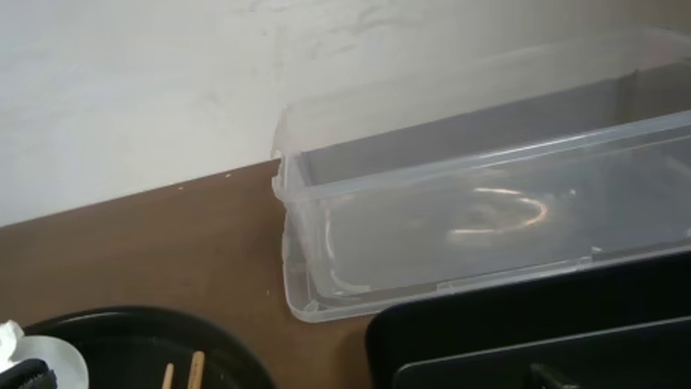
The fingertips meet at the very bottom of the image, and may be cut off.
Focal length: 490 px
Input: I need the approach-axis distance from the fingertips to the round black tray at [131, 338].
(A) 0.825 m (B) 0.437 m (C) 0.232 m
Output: C
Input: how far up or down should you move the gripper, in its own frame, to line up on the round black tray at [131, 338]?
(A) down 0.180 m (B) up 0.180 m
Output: A
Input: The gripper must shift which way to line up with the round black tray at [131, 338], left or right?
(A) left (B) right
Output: A
